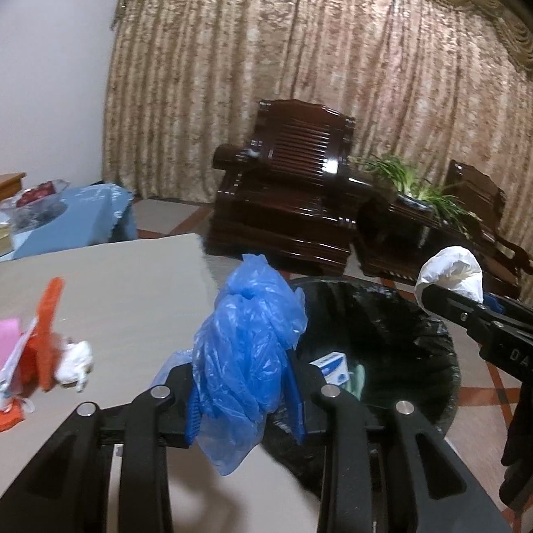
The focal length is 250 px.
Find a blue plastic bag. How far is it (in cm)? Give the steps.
Location: (259, 319)
Endpoints: (193, 348), (281, 379)
Apparent span = √((281 - 193)² + (379 - 348)²) = 93 px
True span ≈ 3.6 cm
Distance from the camera = focal length · true span / apparent span = 250 · 3.6 / 93 = 9.7 cm
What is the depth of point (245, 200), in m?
1.25
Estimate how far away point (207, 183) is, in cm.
208.3
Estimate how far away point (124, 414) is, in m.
0.07
